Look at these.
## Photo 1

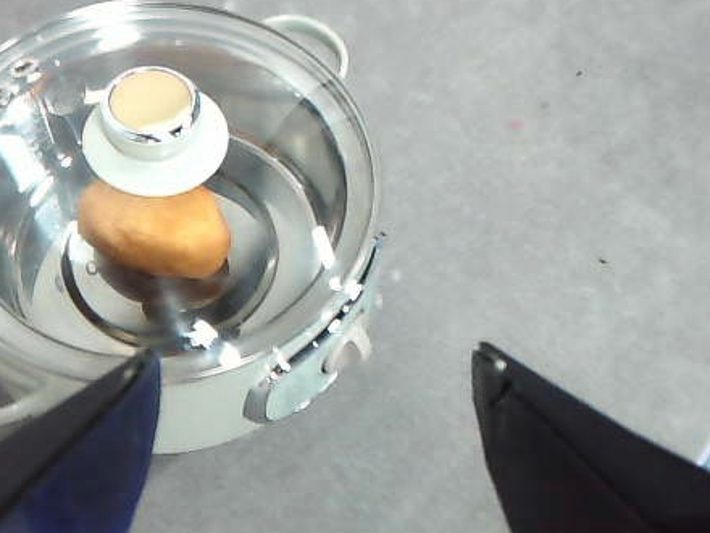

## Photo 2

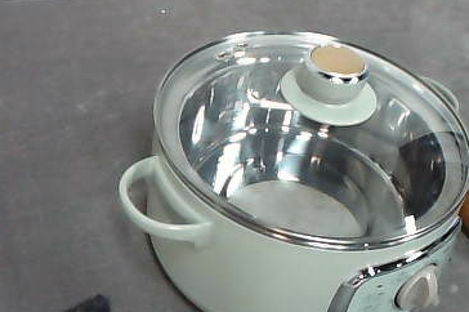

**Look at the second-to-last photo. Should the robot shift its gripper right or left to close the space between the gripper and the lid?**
Left

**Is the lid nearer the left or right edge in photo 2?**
Right

